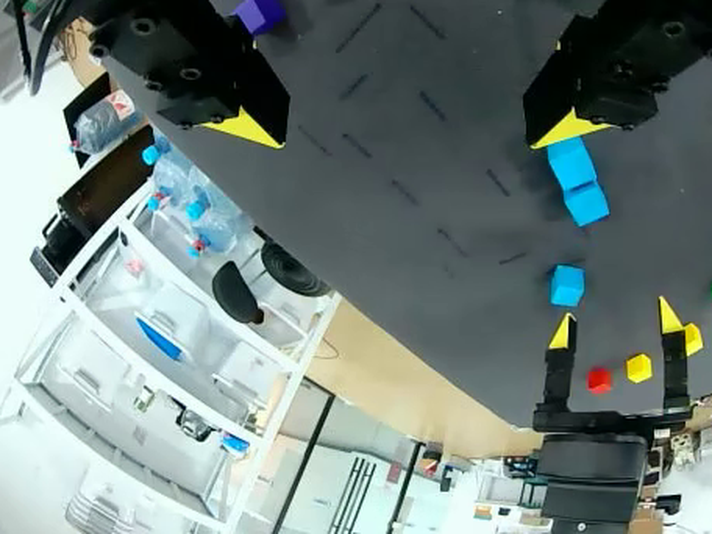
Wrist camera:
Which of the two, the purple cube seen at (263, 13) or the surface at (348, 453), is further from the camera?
As for the purple cube seen at (263, 13) and the surface at (348, 453), the farther away is the surface at (348, 453).
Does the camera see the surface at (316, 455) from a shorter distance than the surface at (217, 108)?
No
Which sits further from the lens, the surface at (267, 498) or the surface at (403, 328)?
Of the surface at (403, 328) and the surface at (267, 498), the one sitting further away is the surface at (267, 498).
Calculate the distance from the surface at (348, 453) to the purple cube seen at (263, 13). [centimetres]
The vector from the surface at (348, 453) to the purple cube seen at (263, 13) has a length of 368.6 centimeters.
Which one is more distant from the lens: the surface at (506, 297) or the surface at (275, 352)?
From the camera's viewpoint, the farther of the surface at (506, 297) and the surface at (275, 352) is the surface at (275, 352).
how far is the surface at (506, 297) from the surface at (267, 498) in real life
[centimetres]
The 3D distance between the surface at (267, 498) and the surface at (506, 297) comes to 320.9 centimeters.
